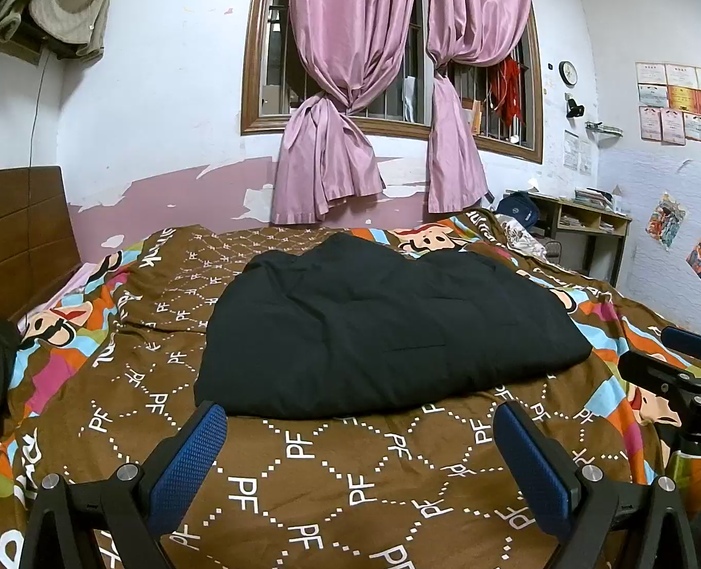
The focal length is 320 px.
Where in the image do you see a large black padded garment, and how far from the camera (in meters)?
(386, 327), 0.318 meters

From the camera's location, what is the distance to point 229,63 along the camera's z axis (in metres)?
1.040

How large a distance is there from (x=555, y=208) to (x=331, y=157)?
1.134 m

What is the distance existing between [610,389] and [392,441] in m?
0.316

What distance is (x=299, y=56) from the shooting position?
42.33 inches

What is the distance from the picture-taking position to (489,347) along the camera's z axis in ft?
1.074

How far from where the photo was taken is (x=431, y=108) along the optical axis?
4.561 ft

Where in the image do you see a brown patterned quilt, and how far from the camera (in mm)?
(355, 487), 240 mm

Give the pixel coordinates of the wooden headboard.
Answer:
[3,244]

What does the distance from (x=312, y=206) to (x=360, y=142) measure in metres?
0.369

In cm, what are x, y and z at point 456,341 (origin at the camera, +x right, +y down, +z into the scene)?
(11.3, 6.0, 32.1)

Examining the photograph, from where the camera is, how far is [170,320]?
0.488 m

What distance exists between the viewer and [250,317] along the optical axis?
0.319 meters

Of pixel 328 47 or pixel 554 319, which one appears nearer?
pixel 554 319

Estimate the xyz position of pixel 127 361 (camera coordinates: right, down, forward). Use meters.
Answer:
(-0.305, 0.097, 0.345)

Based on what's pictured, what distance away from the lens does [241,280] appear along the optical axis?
1.240 feet

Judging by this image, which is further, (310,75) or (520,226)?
(520,226)

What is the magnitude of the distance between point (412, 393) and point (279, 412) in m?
0.136

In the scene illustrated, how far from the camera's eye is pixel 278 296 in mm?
346

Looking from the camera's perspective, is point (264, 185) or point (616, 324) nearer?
point (616, 324)
